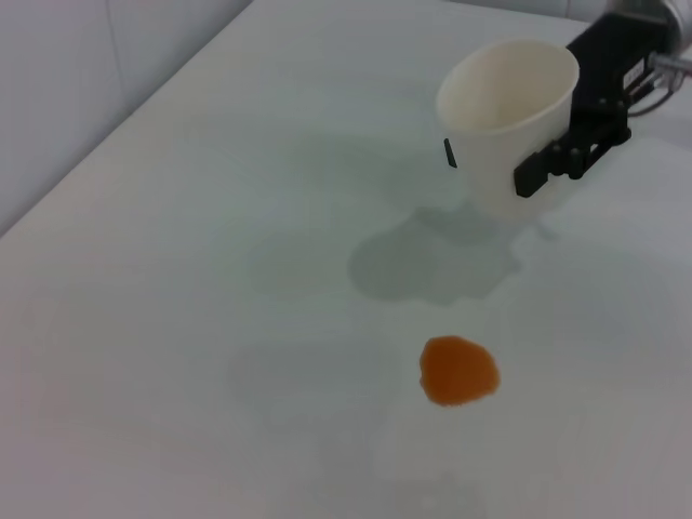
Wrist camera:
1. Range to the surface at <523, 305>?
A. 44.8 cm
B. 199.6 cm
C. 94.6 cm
A
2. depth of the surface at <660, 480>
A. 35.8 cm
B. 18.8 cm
A
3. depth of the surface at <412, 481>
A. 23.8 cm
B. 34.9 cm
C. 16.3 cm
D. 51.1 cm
B
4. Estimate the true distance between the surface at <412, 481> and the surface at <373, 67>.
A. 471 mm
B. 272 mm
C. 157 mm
A
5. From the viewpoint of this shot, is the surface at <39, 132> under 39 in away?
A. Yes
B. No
A
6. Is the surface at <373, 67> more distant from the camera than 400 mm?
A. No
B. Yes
B
